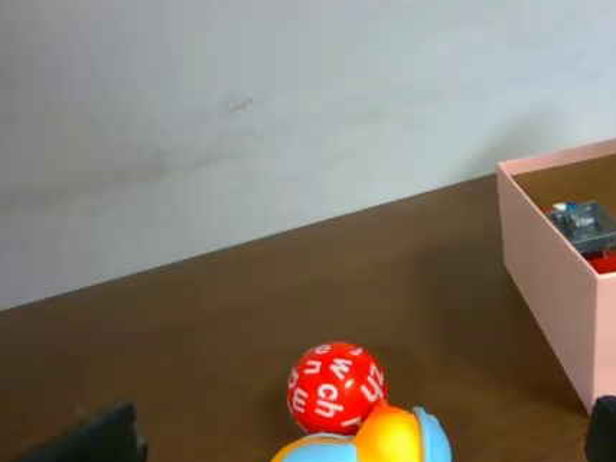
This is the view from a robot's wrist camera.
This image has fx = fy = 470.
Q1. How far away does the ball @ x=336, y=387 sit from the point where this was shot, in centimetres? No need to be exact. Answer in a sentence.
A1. Relative to the camera, the ball @ x=336, y=387 sits at a depth of 29cm.

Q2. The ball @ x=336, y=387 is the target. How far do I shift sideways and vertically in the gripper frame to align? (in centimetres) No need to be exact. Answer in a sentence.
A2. The sideways and vertical offset from the gripper's axis to the ball @ x=336, y=387 is 2cm left and 13cm down.

